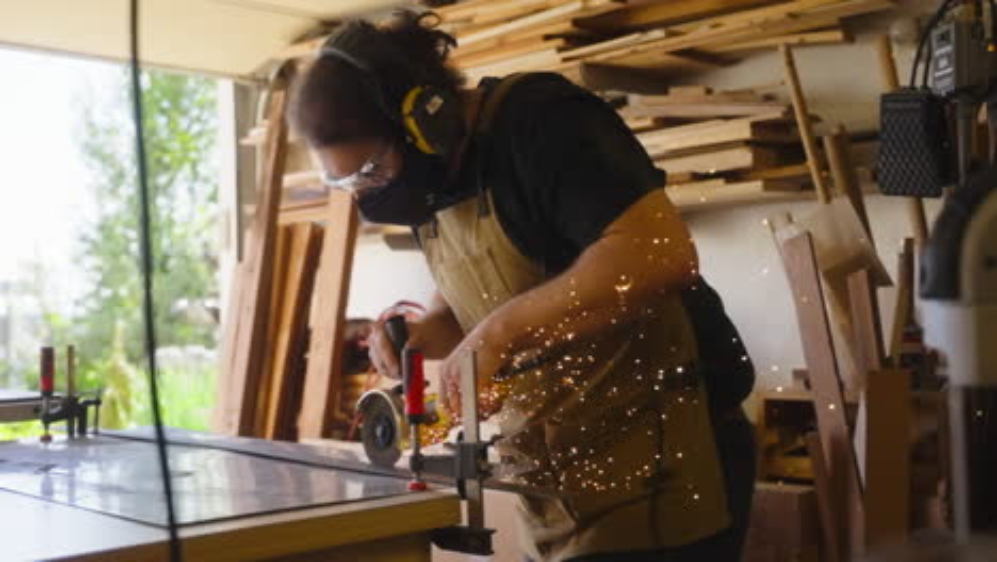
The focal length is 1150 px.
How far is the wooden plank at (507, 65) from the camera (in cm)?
325.1
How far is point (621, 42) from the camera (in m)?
3.082
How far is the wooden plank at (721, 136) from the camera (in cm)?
283.4
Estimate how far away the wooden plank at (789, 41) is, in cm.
277.7
